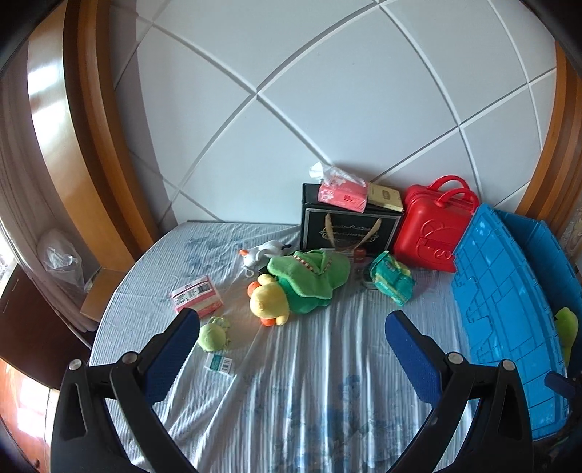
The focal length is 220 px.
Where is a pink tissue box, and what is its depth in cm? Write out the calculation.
Pixel: (350, 196)
Endpoints: (318, 191), (366, 198)
Apparent size = √((366 − 318)² + (198 − 191)²) = 49 px
Actual size ≈ 11.9 cm
Distance = focal length × actual size ÷ apparent size = 220 × 11.9 ÷ 49 = 53.4 cm
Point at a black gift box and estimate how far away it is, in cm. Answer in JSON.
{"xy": [350, 225], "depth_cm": 59.4}
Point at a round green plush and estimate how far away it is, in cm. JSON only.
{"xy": [213, 336], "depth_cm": 45.5}
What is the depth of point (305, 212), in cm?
57.8
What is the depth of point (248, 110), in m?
0.516
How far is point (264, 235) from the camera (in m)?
0.741
